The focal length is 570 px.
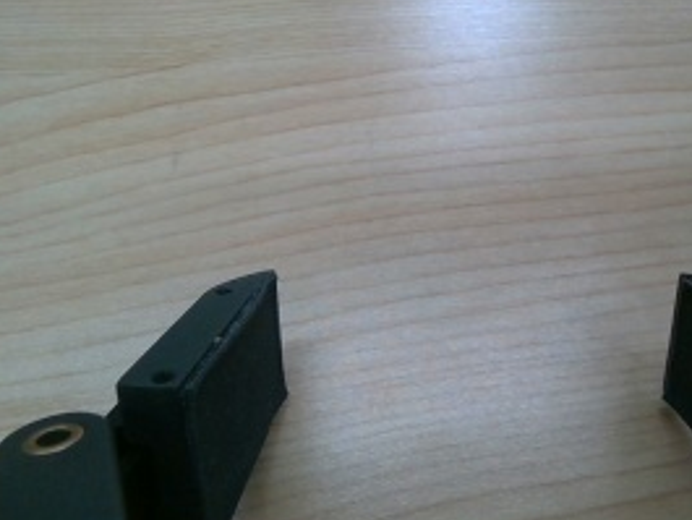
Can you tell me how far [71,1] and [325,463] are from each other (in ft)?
0.486

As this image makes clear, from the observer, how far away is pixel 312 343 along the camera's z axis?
114 mm

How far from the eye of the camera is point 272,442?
105 mm

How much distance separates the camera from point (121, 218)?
0.132m

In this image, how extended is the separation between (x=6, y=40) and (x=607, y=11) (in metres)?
0.164

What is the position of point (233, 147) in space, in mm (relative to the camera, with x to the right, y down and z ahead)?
(-26, -26, 140)

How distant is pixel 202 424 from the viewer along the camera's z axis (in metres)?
0.068

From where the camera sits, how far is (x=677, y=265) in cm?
11.4

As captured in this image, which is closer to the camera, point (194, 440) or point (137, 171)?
point (194, 440)

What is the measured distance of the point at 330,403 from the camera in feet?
0.353

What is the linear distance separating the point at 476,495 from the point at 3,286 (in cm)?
10.4

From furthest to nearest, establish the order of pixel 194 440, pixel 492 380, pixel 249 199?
pixel 249 199, pixel 492 380, pixel 194 440

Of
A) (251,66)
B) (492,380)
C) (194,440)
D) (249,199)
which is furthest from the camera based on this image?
(251,66)

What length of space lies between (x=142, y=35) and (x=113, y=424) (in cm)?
12.4

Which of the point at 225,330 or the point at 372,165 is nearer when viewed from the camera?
the point at 225,330

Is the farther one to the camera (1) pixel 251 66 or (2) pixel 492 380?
(1) pixel 251 66

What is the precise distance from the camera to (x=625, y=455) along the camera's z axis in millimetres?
96

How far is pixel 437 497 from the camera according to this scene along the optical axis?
9.6 cm

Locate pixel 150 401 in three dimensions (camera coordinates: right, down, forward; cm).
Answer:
(-2.1, 1.6, 6.6)

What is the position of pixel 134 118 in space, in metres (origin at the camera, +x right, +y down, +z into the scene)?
(-0.050, -0.034, 0.147)

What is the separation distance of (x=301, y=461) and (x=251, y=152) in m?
0.072

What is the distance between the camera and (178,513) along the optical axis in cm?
6.8

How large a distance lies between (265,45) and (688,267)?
0.120m
